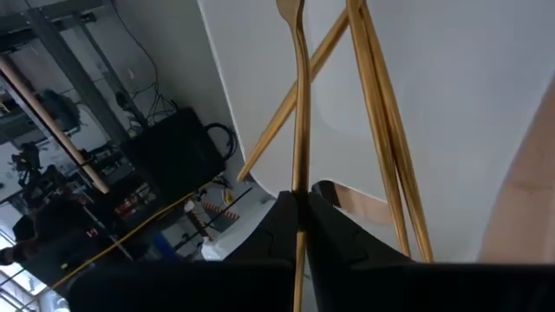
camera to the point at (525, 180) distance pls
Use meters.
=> ~0.163 meters
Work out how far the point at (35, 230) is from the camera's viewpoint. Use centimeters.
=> ~215.8 centimeters
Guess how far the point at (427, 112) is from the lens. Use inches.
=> ~6.9 inches
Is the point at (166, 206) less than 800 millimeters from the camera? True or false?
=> false
